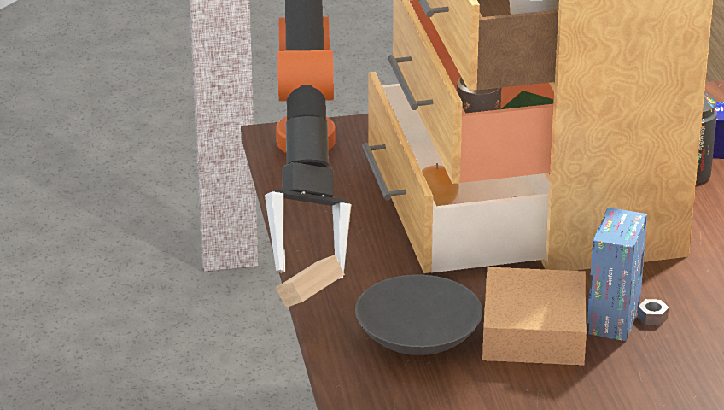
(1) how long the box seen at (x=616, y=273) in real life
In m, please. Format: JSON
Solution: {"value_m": 0.19}
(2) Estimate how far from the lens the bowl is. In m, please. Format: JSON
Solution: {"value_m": 3.15}
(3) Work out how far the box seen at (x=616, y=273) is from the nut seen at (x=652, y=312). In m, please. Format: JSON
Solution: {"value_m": 0.12}
